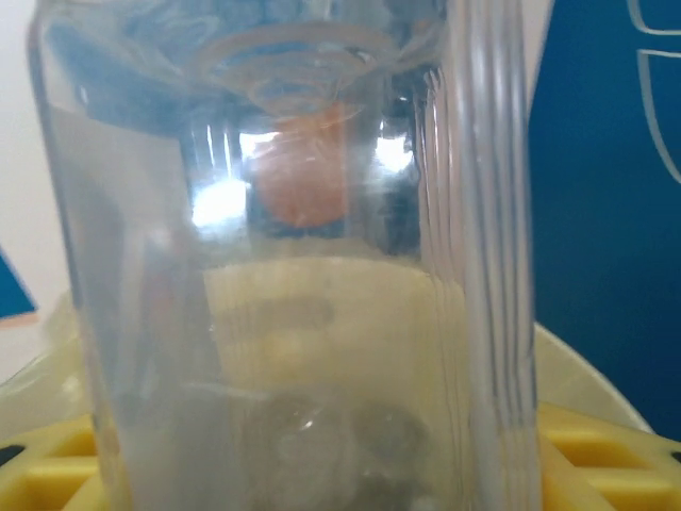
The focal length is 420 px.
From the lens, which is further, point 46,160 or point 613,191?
point 46,160

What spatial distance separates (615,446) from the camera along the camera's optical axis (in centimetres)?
6.6

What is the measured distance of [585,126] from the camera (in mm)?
220

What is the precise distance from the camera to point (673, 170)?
18.5 centimetres

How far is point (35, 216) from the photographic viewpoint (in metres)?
0.421

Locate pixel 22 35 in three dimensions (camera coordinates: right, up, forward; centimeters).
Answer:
(-26.1, 18.2, 34.3)

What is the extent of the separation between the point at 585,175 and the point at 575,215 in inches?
0.98

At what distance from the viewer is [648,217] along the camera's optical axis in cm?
20.0

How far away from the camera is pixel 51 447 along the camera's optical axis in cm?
6.3

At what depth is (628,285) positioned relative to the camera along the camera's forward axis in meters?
0.218

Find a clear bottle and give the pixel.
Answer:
[298, 266]

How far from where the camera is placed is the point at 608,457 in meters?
0.067

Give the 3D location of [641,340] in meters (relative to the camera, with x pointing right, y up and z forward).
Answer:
(0.160, -0.045, 0.219)

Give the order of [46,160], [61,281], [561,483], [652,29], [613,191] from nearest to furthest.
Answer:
[561,483]
[652,29]
[613,191]
[46,160]
[61,281]

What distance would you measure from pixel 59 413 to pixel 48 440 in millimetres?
155

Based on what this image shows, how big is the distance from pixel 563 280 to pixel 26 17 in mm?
453

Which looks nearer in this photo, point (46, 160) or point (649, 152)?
point (649, 152)

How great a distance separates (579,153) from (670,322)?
0.097 m
